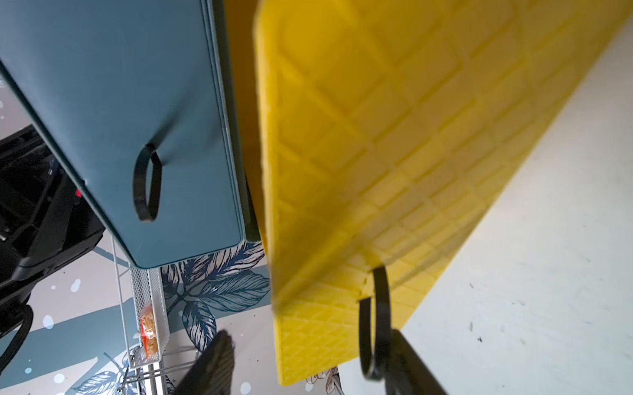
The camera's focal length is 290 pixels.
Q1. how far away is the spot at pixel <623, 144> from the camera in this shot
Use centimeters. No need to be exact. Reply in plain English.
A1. The camera sees the spot at pixel <623, 144> at a depth of 12 centimeters.

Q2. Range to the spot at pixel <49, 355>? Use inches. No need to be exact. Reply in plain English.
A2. Along the camera's viewing axis, the spot at pixel <49, 355> is 22 inches out.

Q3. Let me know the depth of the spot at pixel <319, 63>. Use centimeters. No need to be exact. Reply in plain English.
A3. Relative to the camera, the spot at pixel <319, 63> sits at a depth of 4 centimeters.

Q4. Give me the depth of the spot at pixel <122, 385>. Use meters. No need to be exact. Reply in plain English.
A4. The depth of the spot at pixel <122, 385> is 0.56 meters.

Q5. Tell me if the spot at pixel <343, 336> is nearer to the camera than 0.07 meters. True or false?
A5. False.

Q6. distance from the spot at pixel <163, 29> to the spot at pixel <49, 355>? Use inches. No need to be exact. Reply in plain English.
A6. Measured in 3D, the distance from the spot at pixel <163, 29> to the spot at pixel <49, 355> is 29 inches.

